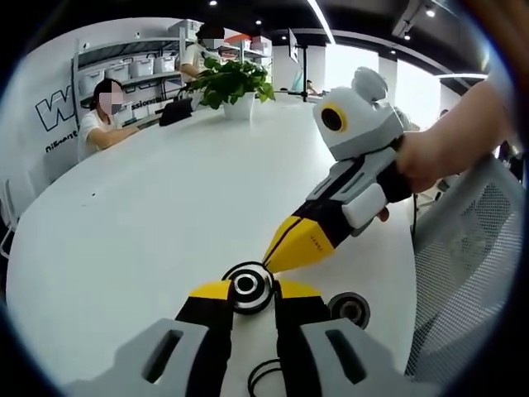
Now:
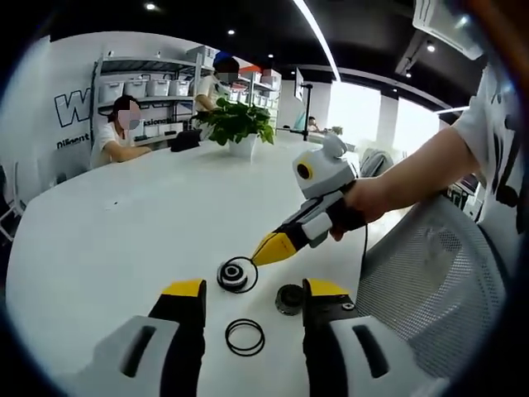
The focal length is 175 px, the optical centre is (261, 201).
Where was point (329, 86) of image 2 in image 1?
[323, 49]
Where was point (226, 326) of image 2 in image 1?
[249, 371]
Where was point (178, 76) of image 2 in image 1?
[163, 53]
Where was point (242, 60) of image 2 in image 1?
[229, 30]
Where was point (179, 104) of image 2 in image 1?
[167, 81]
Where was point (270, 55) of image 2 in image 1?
[258, 22]
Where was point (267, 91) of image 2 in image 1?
[258, 57]
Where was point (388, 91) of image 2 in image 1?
[385, 53]
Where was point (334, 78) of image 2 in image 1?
[328, 41]
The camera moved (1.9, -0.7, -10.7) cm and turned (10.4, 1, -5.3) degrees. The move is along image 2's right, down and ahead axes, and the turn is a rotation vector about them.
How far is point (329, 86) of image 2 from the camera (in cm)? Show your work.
Same point in image 1: (323, 49)
Lens distortion: too large to triangulate
Depth by eye ≈ 429.6 cm
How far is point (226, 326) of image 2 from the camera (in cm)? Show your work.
Same point in image 1: (249, 371)
Lens distortion: too large to triangulate
Depth by eye ≈ 16.7 cm
